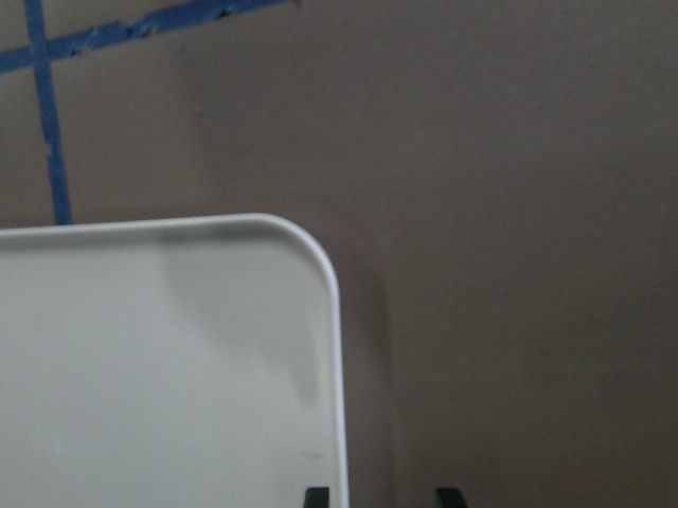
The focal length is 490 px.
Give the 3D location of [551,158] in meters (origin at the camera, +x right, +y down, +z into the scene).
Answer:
(0.076, -0.034, 0.177)

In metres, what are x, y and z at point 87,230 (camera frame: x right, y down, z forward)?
(-0.114, -0.010, 0.221)

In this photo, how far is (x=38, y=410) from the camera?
0.814 ft

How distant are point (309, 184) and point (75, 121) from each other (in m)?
0.121

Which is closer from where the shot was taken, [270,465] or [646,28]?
[646,28]

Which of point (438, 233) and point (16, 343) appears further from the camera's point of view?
point (16, 343)

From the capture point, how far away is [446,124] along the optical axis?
0.185m

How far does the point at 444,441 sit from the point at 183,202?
0.150 metres

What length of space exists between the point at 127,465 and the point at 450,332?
0.167 m

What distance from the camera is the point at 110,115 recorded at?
8.87 inches

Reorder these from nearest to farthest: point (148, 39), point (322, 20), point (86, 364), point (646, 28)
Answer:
1. point (646, 28)
2. point (322, 20)
3. point (148, 39)
4. point (86, 364)

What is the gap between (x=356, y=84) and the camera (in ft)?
0.634

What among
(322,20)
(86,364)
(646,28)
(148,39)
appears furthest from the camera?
(86,364)

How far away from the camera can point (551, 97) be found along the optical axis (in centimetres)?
17.5

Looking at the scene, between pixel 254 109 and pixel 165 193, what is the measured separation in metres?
0.056

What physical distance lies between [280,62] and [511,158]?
100 mm

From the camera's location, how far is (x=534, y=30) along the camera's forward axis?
174 millimetres

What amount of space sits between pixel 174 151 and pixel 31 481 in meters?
0.188

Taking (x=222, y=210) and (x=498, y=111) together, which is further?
(x=222, y=210)

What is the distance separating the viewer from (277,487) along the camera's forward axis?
21.4cm

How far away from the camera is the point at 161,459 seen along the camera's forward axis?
0.751 feet

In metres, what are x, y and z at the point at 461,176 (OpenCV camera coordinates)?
(0.046, -0.029, 0.186)

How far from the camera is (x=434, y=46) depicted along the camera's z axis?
184 millimetres
